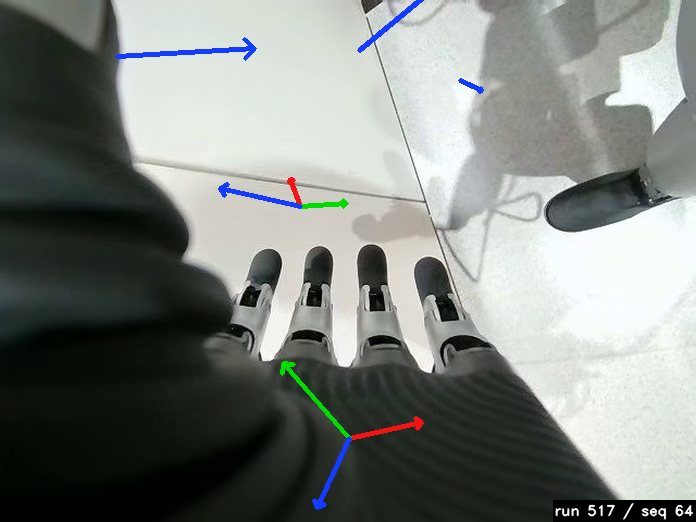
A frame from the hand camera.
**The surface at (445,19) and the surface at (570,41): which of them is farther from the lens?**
surface at (445,19)

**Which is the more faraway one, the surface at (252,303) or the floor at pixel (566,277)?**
floor at pixel (566,277)

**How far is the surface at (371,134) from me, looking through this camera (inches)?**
15.6

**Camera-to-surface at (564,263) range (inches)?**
18.0

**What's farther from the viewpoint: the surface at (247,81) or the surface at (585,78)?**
surface at (585,78)

